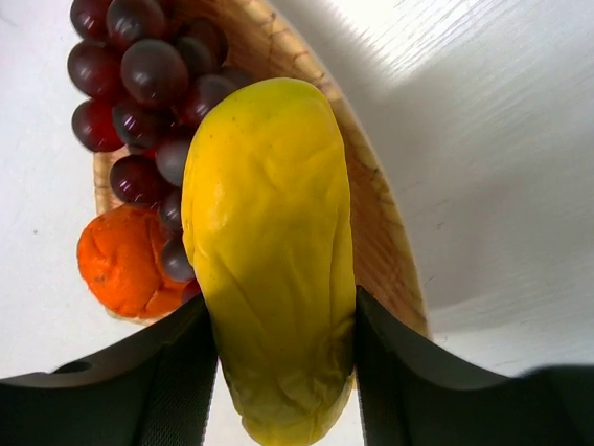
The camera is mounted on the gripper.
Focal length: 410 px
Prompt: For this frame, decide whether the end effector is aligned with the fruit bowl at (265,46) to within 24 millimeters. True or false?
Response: False.

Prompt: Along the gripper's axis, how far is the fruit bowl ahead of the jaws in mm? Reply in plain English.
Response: 86 millimeters ahead.

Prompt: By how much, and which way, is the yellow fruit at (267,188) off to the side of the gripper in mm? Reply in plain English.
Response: That's 3 millimeters left.

